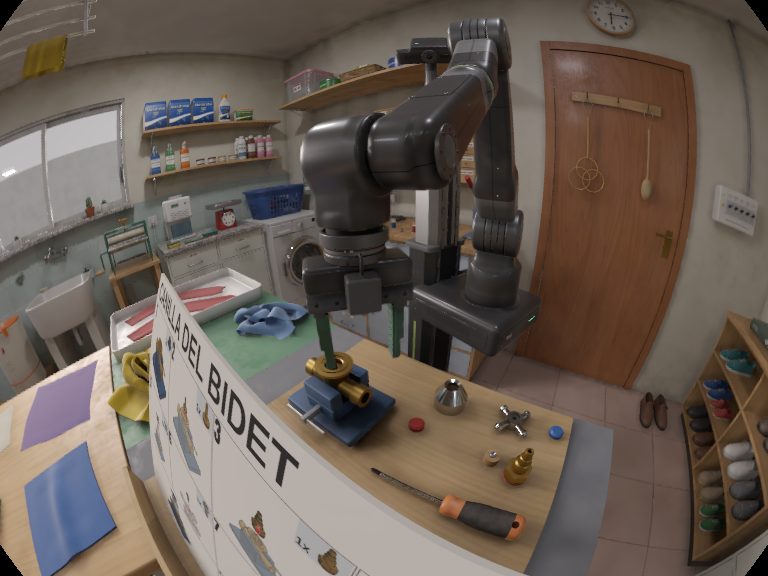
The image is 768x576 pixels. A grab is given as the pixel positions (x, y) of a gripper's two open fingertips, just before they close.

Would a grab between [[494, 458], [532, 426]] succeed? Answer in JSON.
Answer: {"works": false, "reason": "blocked"}

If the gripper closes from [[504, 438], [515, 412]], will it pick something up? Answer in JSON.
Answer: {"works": true}

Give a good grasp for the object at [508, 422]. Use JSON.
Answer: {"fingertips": [[496, 441], [532, 412]]}

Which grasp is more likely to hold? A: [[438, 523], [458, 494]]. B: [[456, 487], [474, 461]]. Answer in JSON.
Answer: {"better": "A", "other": "misses"}

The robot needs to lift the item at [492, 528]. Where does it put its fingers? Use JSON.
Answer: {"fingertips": [[443, 532], [470, 492]]}

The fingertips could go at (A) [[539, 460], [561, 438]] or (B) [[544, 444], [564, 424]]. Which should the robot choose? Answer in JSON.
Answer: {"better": "B", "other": "finger_hits_object"}

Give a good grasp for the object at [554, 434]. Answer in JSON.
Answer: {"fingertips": [[543, 427], [566, 440]]}

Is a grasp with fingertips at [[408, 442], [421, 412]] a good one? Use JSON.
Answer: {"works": true}

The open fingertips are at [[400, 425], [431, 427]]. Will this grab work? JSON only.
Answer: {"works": true}

